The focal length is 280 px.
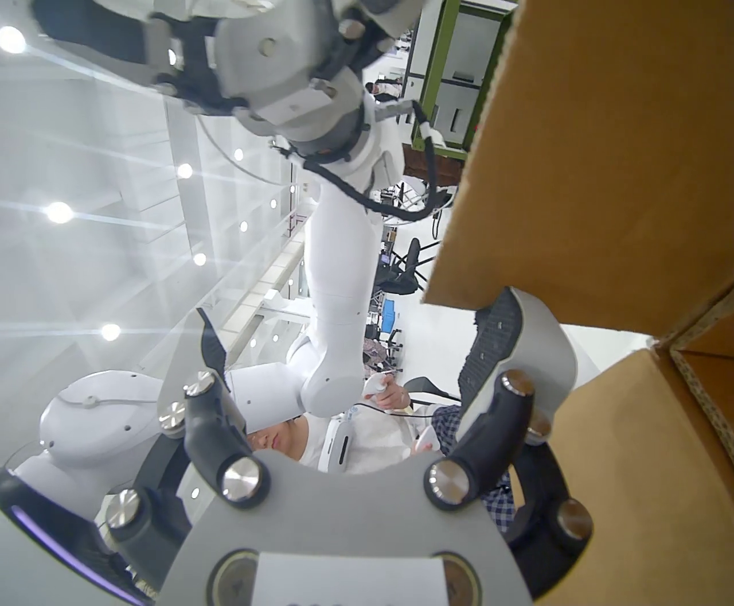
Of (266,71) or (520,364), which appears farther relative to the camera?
(266,71)

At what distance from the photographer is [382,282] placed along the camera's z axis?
120.11 inches

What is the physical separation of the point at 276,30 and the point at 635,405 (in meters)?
0.246

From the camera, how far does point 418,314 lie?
338.9cm

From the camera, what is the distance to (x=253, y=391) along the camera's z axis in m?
0.369

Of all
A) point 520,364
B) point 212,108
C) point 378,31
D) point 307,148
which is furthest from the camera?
point 307,148

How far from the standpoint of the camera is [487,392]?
0.248ft

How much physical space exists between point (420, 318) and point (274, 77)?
10.817ft

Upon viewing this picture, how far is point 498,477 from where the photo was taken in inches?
2.37

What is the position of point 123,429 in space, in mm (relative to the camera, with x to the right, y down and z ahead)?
(-244, 146, 271)

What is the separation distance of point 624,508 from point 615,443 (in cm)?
2.9

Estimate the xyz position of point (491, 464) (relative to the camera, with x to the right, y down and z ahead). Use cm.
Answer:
(3.1, 4.0, 6.0)

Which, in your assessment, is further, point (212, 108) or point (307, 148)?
point (307, 148)

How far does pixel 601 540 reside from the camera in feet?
0.366

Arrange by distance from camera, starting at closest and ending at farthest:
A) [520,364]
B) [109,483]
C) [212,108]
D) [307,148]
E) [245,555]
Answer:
[245,555]
[520,364]
[212,108]
[307,148]
[109,483]

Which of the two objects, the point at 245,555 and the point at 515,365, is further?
the point at 515,365

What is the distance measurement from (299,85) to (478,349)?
140 millimetres

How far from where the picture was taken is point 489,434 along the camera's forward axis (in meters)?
0.065

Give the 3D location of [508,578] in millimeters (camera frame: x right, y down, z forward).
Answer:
(27, 52, 44)

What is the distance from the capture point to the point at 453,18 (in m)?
0.967

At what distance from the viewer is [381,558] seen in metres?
0.047

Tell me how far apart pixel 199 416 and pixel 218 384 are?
0.012m
